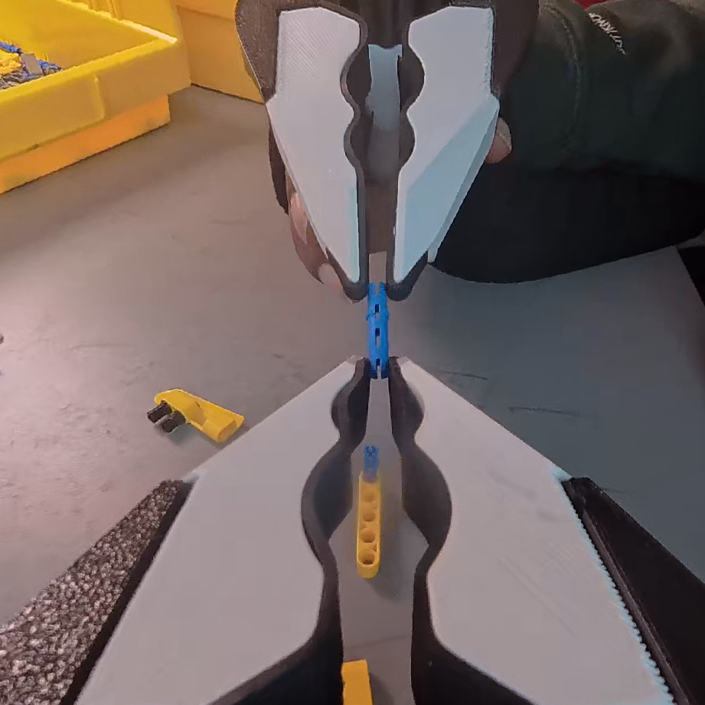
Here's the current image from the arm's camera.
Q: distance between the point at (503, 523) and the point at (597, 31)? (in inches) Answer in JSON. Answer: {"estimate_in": 11.5}
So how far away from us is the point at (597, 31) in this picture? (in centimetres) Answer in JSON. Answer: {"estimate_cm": 30.2}
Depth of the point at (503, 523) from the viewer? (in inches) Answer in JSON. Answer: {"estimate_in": 3.3}
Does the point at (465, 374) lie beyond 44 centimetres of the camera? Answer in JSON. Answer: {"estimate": false}
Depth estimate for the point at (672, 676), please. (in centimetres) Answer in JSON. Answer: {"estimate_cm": 6.2}
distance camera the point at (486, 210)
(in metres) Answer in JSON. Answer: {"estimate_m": 0.325}
